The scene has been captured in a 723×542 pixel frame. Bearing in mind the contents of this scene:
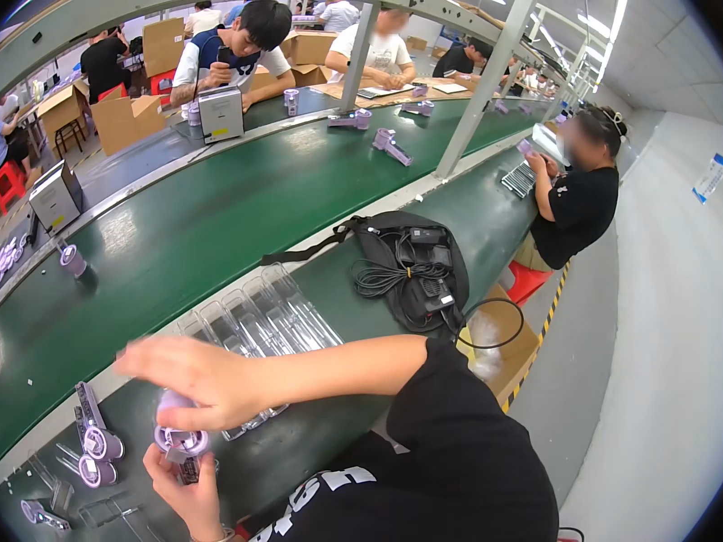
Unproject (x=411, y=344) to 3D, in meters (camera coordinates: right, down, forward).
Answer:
(0.057, 0.083, 0.302)

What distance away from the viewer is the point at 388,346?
295 mm

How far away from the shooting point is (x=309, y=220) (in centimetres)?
60.3

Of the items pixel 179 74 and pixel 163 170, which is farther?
pixel 179 74

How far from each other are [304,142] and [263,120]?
0.19 meters

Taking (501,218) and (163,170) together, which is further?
(501,218)

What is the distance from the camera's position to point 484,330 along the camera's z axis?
1206 mm

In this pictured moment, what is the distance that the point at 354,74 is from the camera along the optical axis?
78.8cm

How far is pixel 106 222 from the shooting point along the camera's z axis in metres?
0.47

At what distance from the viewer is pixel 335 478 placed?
0.24m

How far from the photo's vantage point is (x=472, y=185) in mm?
863

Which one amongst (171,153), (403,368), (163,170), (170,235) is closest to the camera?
(403,368)

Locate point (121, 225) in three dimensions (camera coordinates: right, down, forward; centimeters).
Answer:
(-56.7, -10.9, 46.8)

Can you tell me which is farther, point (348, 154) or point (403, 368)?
point (348, 154)

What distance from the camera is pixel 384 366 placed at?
11.18 inches

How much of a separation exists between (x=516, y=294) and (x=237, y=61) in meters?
1.70

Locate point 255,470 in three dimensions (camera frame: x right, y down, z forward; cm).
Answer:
(-16.6, 31.9, 33.3)

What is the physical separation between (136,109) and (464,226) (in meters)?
2.35

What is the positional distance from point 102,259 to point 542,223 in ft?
4.72

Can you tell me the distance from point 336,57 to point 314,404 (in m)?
1.45

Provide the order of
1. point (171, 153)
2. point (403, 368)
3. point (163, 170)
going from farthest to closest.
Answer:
1. point (171, 153)
2. point (163, 170)
3. point (403, 368)

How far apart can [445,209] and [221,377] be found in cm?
68.7

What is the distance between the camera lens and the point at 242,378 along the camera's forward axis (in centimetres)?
21.4
